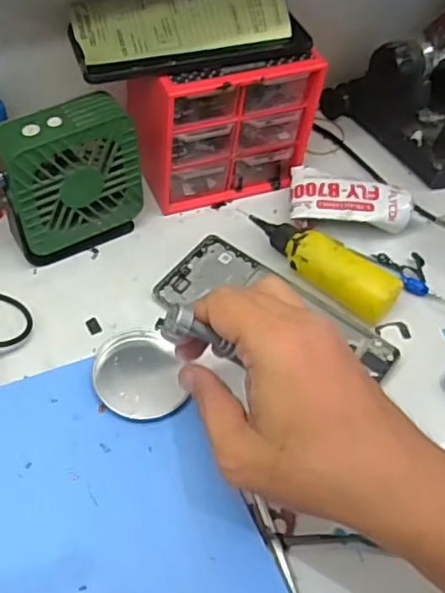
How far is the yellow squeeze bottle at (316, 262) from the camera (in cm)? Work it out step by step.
Opposite edges: (249, 213), (391, 308)
Physical size ≈ 12.5 cm
Size in pixels = √((391 − 249)² + (308 − 213)²) = 171 px
Focal length ≈ 600 px
Depth = focal length × physical size ÷ size in pixels = 600 × 12.5 ÷ 171 = 43.9 cm
